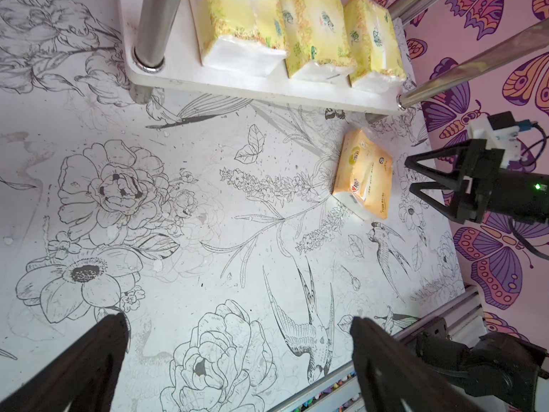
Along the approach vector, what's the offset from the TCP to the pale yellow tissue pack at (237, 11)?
approx. 0.211 m

